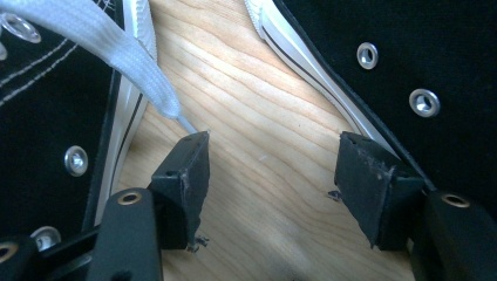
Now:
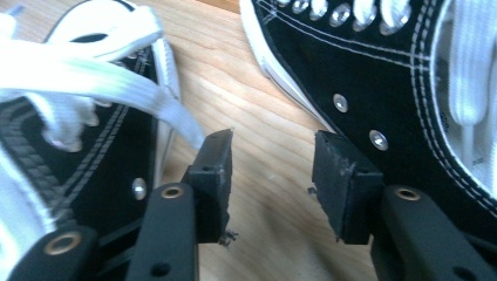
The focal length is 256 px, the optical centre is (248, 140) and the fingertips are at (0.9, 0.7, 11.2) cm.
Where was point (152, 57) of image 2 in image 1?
[120, 3]
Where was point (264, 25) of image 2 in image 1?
out of view
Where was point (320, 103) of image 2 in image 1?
[334, 62]
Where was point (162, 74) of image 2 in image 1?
[131, 23]
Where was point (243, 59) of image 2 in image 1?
[235, 21]
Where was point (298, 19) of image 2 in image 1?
out of view
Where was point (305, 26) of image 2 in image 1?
out of view
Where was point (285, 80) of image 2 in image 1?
[287, 37]
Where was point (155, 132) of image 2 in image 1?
[115, 92]
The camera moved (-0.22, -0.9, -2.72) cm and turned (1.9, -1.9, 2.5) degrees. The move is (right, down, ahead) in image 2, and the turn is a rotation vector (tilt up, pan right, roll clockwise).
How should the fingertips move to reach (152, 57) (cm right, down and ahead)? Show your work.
Same point in image 1: (120, 3)
Lens distortion: small
Corrected for the turn = (120, 3) rotated by (-1.9, 1.9, -2.5) degrees = (127, 21)
Shift in y = 21 - 57 = -36 px
Pixels from centre = 21 - 140 = -119 px
Depth = (focal length × move down - pixels from centre × move ahead) / shift = (256 × (-0.9) - (-119) × (-2.72)) / (-36) = (-230.4 - 323.68) / (-36) = -554.08 / (-36) = 15.4 cm
Right of the camera = (x - centre x) × depth / focal length = (152 - 248) × 15.4 / 256 = -5.8 cm
Down from the camera = (y - centre y) × depth / focal length = (57 - 140) × 15.4 / 256 = -5.0 cm
From the fingertips = (right, down, depth) - fingertips = (-5.8, -5.0, 15.4) - (0.9, 0.7, 11.2) = (-6.7, -5.7, 4.2) cm
Between the fingers? no
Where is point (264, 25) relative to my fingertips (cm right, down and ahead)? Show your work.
Same point in image 1: out of view, so can't triangulate
Estimated depth ≈ 15.5 cm
Right of the camera = (x - centre x) × depth / focal length = (264 - 248) × 15.5 / 256 = 1.0 cm
Down from the camera = (y - centre y) × depth / focal length = (25 - 140) × 15.5 / 256 = -7.0 cm
From the fingertips = (right, down, depth) - fingertips = (1.0, -7.0, 15.5) - (0.9, 0.7, 11.2) = (0.1, -7.7, 4.3) cm
Between the fingers? no
